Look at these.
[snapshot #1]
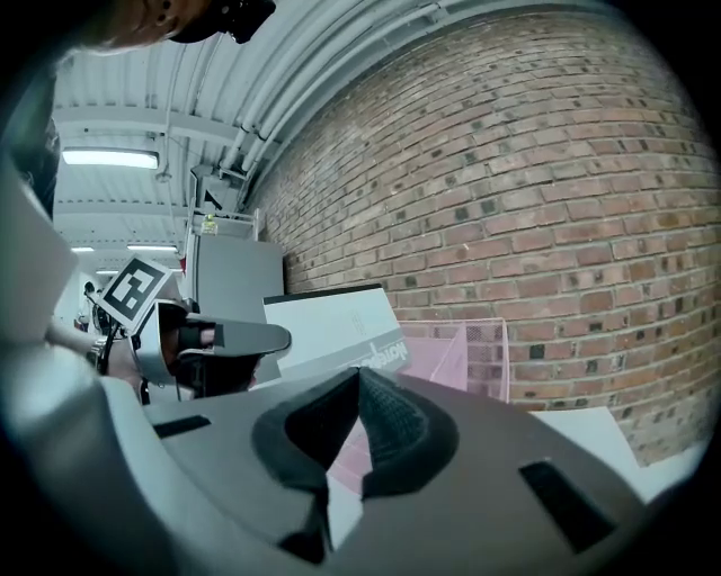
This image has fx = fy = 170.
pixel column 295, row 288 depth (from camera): 1018 mm.
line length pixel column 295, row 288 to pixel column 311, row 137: 1046 mm.
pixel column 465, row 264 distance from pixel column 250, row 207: 2356 mm.
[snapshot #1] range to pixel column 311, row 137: 929 mm.
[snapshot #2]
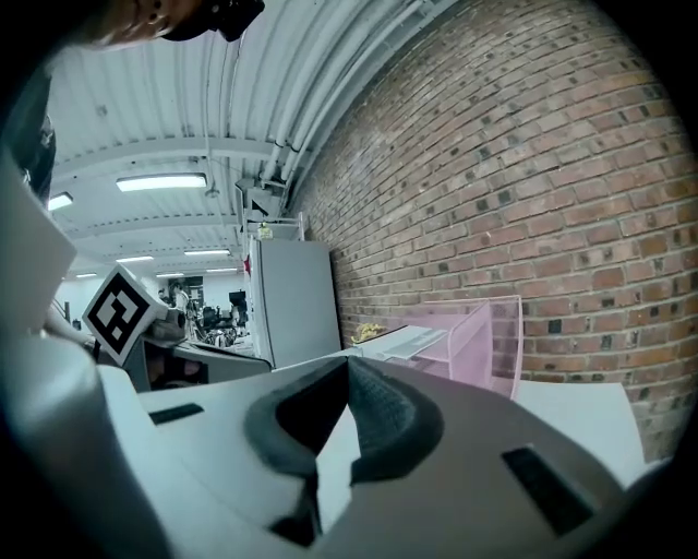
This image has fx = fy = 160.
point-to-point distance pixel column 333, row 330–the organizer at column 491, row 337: 940 mm.
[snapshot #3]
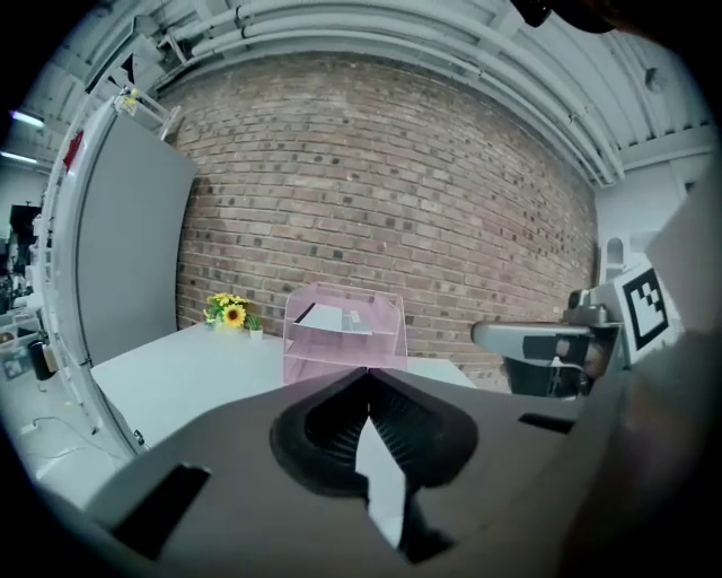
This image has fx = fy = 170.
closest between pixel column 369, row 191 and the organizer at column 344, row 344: The organizer at column 344, row 344.
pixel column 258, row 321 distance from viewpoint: 632 mm.
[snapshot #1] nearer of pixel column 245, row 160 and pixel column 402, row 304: Pixel column 402, row 304.
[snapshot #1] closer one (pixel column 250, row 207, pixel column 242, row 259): Pixel column 242, row 259.
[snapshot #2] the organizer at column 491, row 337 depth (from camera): 365 mm.
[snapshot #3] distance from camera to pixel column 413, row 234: 697 mm.
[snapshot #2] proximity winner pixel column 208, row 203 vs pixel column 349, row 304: Pixel column 349, row 304.
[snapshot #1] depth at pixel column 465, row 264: 430 mm.
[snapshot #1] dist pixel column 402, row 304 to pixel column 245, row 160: 1836 mm.
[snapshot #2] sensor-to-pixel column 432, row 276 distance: 615 mm.
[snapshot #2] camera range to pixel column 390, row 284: 807 mm.
